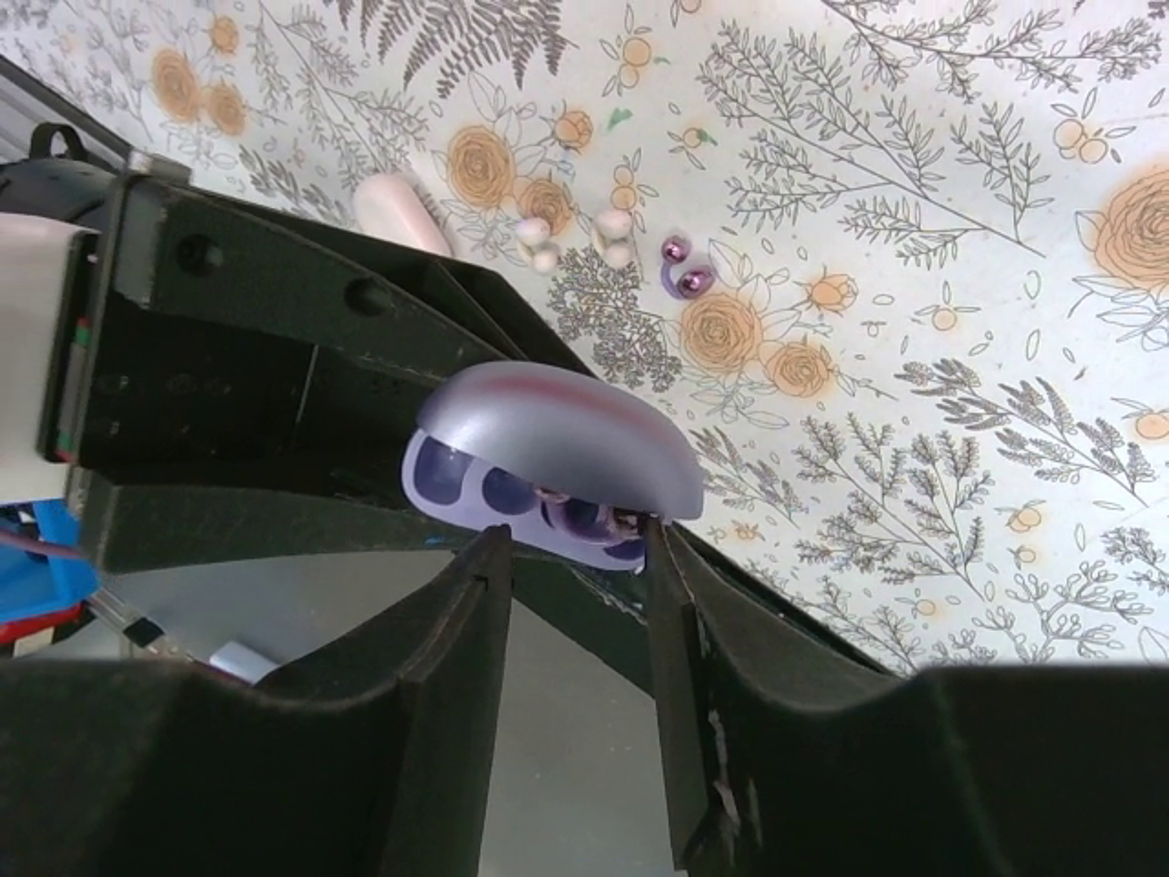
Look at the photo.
Operator: Grasp planning: width of the glossy lavender charging case at pixel (x=545, y=452)?
Robot: 0.059 m
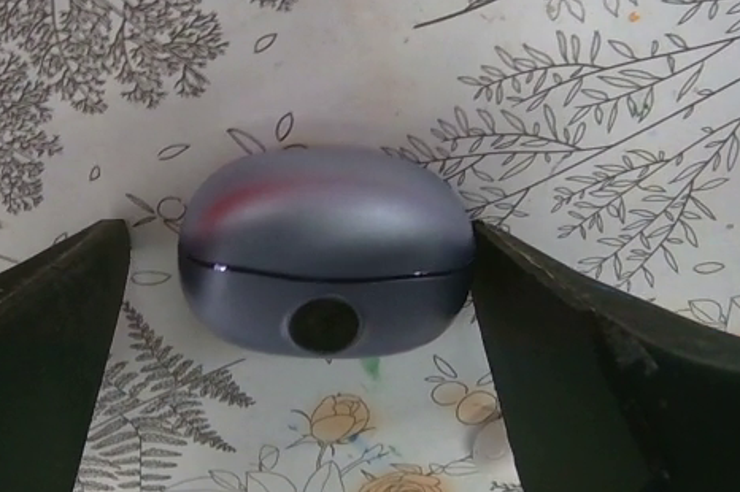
Operator: Grasp planning: width of the lid at pixel (x=318, y=211)?
Robot: 0.026 m
